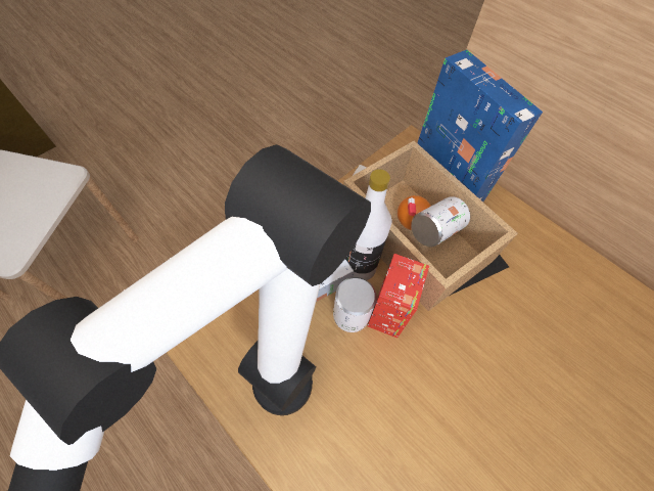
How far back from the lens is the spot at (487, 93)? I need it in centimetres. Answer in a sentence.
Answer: The depth is 66.3 centimetres.
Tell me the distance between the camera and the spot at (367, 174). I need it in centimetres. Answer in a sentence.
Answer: That's 80.7 centimetres.
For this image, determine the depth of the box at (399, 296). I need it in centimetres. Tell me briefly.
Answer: 62.2 centimetres.
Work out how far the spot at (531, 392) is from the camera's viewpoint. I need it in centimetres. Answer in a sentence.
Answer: It's 71.3 centimetres away.
